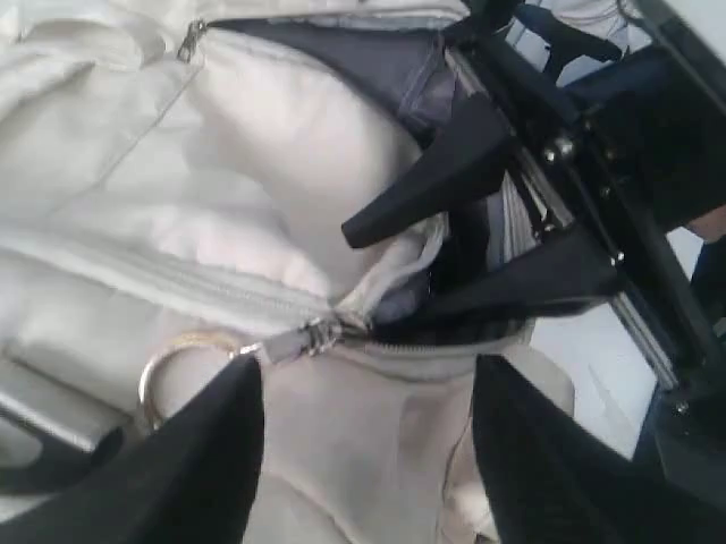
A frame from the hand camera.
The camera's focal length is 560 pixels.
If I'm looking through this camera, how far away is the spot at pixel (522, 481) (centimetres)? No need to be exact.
9
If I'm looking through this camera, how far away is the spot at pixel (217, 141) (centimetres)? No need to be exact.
38
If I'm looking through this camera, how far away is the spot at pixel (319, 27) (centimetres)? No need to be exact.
39
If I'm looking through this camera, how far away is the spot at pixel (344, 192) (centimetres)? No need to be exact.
36
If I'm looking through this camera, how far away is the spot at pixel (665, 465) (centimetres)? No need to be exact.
42
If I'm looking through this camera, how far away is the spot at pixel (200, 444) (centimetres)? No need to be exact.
8
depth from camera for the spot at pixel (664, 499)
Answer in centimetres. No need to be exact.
7
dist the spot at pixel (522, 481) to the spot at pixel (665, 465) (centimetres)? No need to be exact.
40
